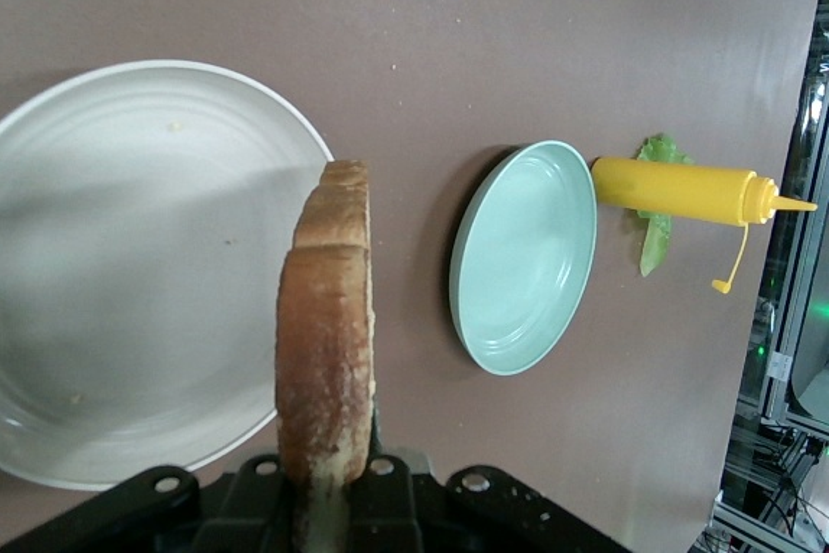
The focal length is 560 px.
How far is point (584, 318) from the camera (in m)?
0.614
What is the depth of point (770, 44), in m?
0.898
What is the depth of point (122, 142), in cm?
24.9
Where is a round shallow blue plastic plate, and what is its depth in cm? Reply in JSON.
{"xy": [526, 236], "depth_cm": 49.3}
